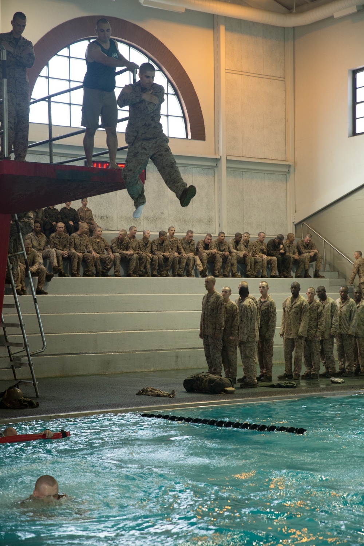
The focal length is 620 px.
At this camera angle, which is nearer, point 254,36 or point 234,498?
point 234,498

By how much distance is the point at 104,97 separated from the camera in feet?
22.1

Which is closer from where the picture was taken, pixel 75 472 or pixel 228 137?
pixel 75 472

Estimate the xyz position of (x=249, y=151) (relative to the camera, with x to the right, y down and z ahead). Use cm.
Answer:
(230, -412, 2097)

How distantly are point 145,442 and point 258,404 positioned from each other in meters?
2.61

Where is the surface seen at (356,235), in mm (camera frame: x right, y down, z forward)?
(5485, -1172, 19406)

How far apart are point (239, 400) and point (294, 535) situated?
4840 mm

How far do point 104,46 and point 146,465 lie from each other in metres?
4.31

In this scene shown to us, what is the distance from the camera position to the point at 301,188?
2136cm

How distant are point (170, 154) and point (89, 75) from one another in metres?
1.38

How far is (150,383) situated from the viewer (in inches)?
448

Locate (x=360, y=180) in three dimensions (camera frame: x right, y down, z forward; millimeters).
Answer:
(5563, -2881, 19203)

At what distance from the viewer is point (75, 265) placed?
14.6 m

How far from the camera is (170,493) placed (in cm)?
554

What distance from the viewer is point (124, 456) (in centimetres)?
668

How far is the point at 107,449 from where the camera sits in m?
6.93

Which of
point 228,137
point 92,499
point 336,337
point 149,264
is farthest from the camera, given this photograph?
point 228,137

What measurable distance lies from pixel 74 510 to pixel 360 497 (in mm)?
2441

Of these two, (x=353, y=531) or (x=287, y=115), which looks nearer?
(x=353, y=531)

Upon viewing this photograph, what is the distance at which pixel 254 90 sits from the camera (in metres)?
20.9

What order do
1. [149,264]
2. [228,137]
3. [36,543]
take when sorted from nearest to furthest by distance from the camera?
[36,543]
[149,264]
[228,137]

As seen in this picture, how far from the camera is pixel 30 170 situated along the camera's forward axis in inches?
261

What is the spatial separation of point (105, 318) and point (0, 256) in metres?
6.07
